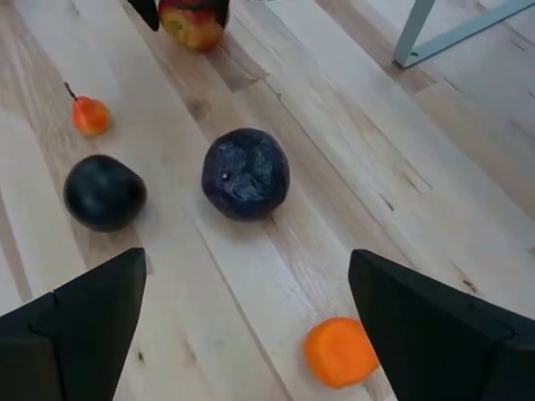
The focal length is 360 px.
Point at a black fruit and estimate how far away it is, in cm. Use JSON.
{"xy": [104, 192], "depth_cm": 24.6}
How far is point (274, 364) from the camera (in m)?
0.238
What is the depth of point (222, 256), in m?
0.271
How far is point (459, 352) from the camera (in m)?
0.065
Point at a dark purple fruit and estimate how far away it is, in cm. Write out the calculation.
Position in the image: (245, 173)
Edge pixels: (245, 128), (245, 219)
Apparent span = 219 - 128 = 91 px
Real span ~ 6.3 cm
Distance = focal length * real span / apparent span = 360 * 6.3 / 91 = 24.9 cm
